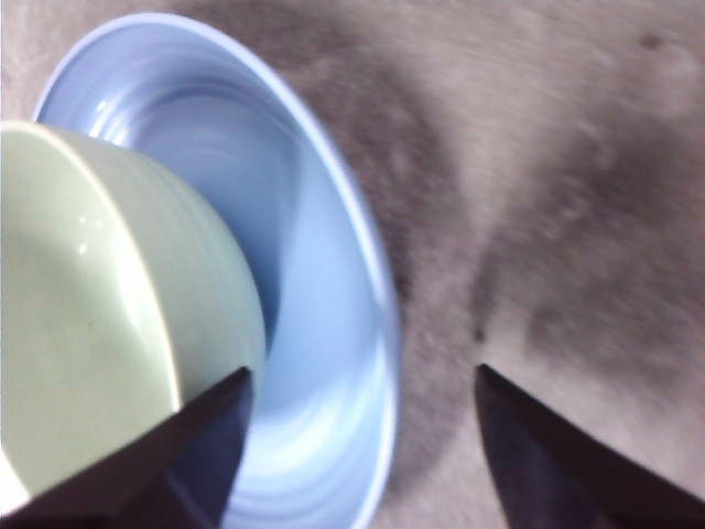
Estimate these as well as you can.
I'm trying to figure out if the surface at (58, 241) or the surface at (376, 57) is closer to the camera. Which?
Between the surface at (376, 57) and the surface at (58, 241), the nearer to the camera turns out to be the surface at (376, 57).
Please compare the surface at (538, 410) and the surface at (379, 85) and say which is nearer to the camera.
Between the surface at (538, 410) and the surface at (379, 85), the lens is nearest to the surface at (538, 410).
Report the depth value at the surface at (183, 233). (in mm)
From the lens, the surface at (183, 233) is about 126 millimetres away.
Depth estimate for the surface at (118, 58), please. (in mm)
From the lens, the surface at (118, 58) is about 176 millimetres away.
Depth to the surface at (225, 192), please. (in mm)
In this image, the depth of the surface at (225, 192) is roughly 176 millimetres.
